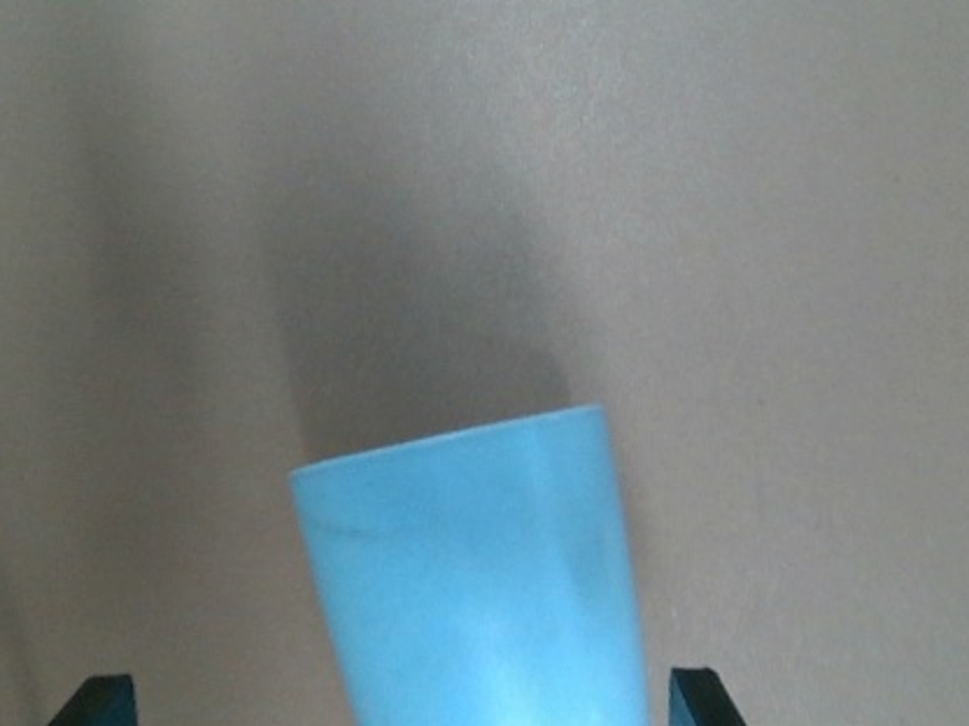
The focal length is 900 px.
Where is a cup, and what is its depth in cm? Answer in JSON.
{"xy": [467, 552], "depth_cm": 17.5}
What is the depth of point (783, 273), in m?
0.248
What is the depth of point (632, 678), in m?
0.191
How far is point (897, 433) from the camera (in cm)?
24.0
